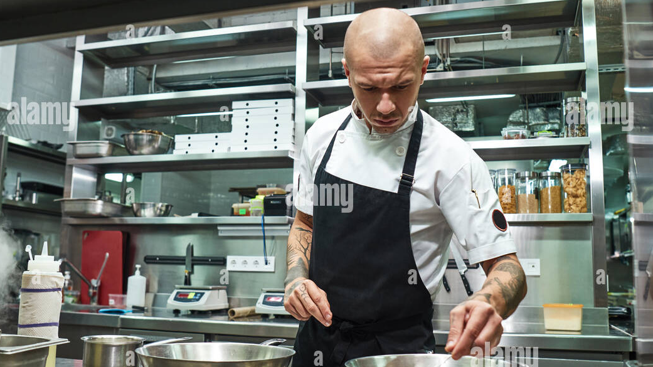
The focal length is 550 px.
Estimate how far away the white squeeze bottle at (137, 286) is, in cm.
363.5
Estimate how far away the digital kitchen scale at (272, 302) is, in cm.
312.3
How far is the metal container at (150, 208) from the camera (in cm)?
378.5
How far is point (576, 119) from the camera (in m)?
3.12
